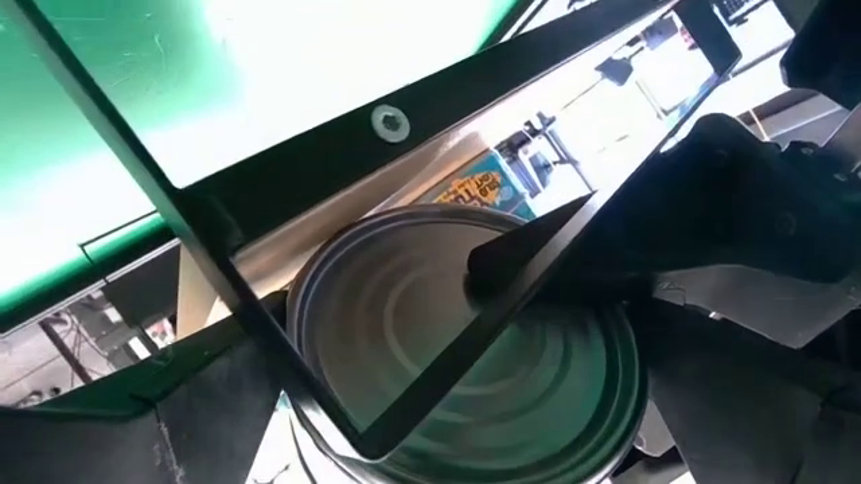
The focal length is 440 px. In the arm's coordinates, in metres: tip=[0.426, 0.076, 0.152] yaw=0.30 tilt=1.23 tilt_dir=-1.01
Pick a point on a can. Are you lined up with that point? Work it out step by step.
Can: at (533, 422)
Spot straight below the gripper: (415, 235)
Gap right in the picture ≈ -0.003 m
Gap up in the picture ≈ 0.021 m, ignoring height (the point only appears below the landing spot because of the viewpoint)
Picture right, in the arm's axes = (cos(yaw), sin(yaw)) = (cos(0.30), sin(0.30)) = (0.955, 0.296)
Picture up, in the arm's axes = (-sin(yaw), cos(yaw)) = (-0.296, 0.955)
Move = gap right × picture right + gap up × picture up = -0.003 × (0.955, 0.296) + 0.021 × (-0.296, 0.955) = (-0.009, 0.019) m
Goal = tip + move = (0.426, 0.076) + (-0.009, 0.019) = (0.417, 0.095) m
Length of the move = √((-0.009)² + 0.019²) = 0.021 m
Lined up (within 0.02 m)? 0.021 ≥ 0.02, so no
